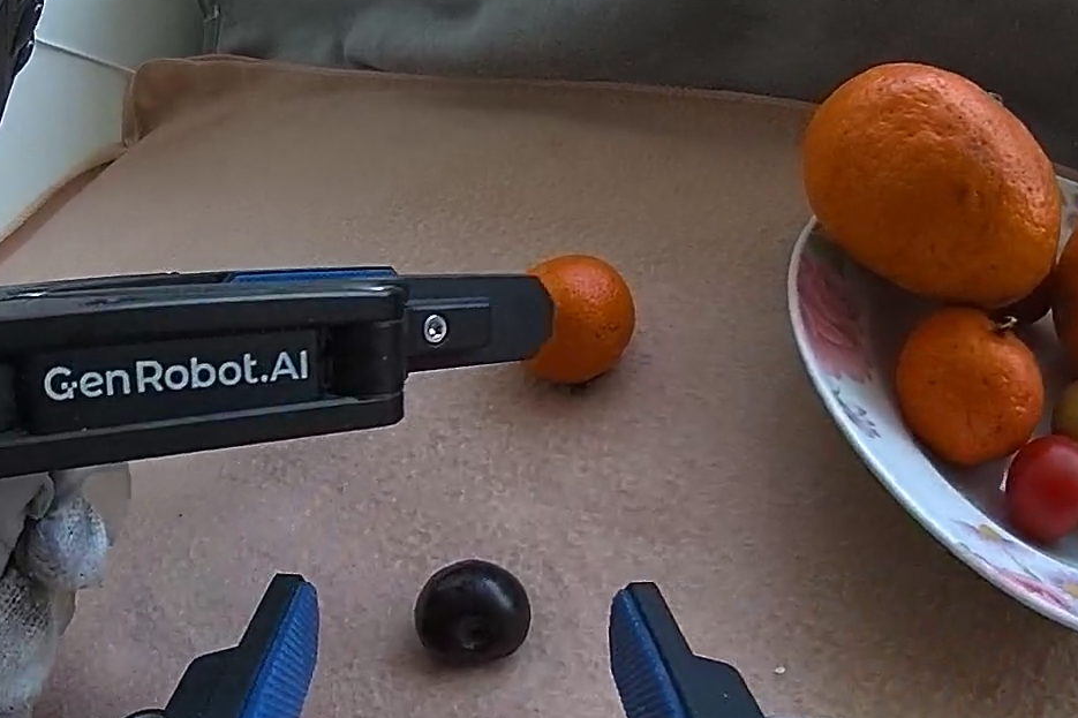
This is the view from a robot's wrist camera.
### Estimate the camera's range to the dark plum. (in centimeters) Round it.
14

### How about the dark plum, does it exceed 5 cm across? Write 1 for yes and 0 for no.
0

